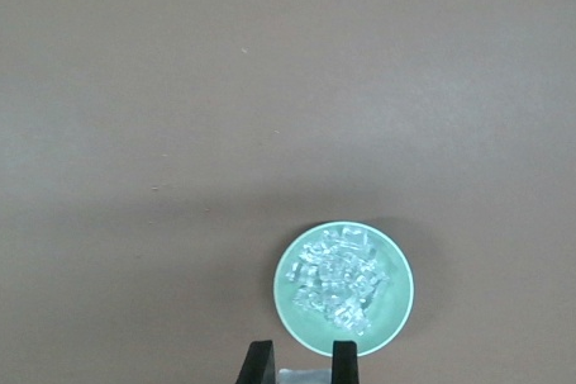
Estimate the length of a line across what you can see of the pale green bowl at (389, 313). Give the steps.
Actual size ≈ 13.6 cm
Edges: (274, 288), (413, 288)
Size in pixels = 413 - 274 = 139 px
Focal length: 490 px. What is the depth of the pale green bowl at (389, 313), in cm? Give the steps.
Distance = focal length × actual size / size in pixels = 490 × 13.6 / 139 = 47.9 cm
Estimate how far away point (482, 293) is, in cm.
52.2
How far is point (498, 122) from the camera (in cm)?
50.7
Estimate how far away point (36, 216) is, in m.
0.532
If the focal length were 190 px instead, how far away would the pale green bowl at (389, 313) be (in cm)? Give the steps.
Distance = focal length × actual size / size in pixels = 190 × 13.6 / 139 = 18.6 cm
